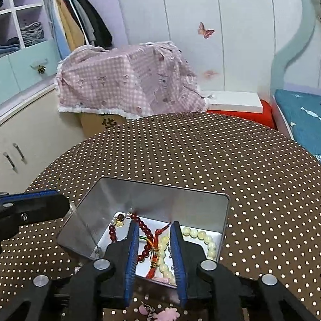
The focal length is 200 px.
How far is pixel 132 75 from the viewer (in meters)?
0.855

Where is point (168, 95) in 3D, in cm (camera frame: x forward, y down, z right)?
(125.1, -42.2, 5.3)

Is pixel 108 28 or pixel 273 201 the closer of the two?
pixel 273 201

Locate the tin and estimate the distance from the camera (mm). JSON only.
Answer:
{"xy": [154, 193], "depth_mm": 206}

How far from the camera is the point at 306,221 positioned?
0.194 metres

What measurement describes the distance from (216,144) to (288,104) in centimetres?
107.5

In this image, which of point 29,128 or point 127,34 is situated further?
point 127,34

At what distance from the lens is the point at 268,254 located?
175 millimetres

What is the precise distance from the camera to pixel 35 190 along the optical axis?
1.081 feet

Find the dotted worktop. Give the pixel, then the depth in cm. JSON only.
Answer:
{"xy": [267, 193], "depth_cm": 24.3}

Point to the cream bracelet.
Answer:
(203, 237)

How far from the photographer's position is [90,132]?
1.199 m

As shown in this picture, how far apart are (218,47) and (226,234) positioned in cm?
144.3

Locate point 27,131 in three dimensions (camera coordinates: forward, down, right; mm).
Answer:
(835, -157, -656)

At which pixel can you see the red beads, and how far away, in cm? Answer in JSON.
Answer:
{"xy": [146, 242], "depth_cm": 21.2}

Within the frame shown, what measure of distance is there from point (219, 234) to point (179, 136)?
8.96 inches

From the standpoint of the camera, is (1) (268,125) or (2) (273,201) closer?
(2) (273,201)

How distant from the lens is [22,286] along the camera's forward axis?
17.4 centimetres

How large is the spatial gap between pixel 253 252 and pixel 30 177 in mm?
1023

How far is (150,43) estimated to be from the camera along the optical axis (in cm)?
113.4

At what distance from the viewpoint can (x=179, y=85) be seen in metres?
1.233
